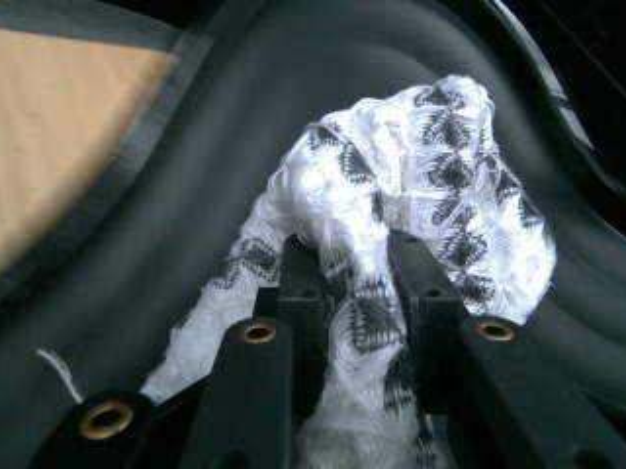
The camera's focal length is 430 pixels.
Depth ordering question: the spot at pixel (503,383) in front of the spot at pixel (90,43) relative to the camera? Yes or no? Yes.
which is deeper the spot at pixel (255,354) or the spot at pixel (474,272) The spot at pixel (474,272).
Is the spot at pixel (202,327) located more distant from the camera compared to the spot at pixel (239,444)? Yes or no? Yes.
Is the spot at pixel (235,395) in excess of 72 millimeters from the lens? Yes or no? No.
